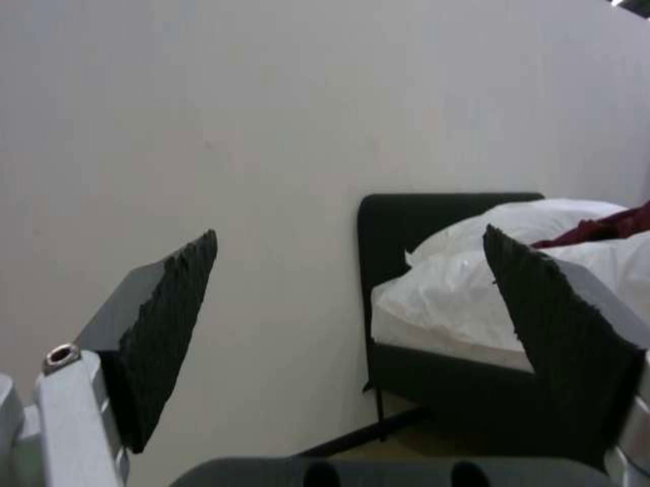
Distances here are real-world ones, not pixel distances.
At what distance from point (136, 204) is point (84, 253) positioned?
0.193 meters

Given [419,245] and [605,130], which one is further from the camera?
[605,130]

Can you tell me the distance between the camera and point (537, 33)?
213.1 cm

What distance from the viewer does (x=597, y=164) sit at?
231.2cm

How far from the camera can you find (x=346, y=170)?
146.8cm

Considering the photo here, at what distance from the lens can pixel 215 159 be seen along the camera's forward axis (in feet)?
4.068

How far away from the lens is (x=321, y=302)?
1410mm

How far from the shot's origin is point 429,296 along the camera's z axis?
1103mm

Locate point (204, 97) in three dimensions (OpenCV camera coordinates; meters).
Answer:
(-0.455, -0.412, 1.232)

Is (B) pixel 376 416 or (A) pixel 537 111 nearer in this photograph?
(B) pixel 376 416

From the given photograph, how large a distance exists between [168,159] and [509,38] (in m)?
2.003

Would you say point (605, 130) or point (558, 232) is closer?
point (558, 232)

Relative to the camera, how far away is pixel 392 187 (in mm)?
1564

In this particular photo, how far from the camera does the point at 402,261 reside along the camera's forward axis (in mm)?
1501

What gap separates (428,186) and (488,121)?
0.554m

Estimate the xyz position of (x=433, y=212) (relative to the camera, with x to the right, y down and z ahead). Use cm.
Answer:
(51.2, -11.3, 156.9)

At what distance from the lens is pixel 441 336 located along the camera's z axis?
1034mm

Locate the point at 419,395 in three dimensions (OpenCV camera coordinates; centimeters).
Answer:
(33.6, 40.6, 118.1)

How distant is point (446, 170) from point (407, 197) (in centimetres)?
31.6

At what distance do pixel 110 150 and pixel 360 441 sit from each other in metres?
1.272

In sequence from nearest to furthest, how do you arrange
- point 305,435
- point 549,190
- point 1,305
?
point 1,305, point 305,435, point 549,190

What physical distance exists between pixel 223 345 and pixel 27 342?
577 mm

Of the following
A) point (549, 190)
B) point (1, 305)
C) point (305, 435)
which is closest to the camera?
point (1, 305)
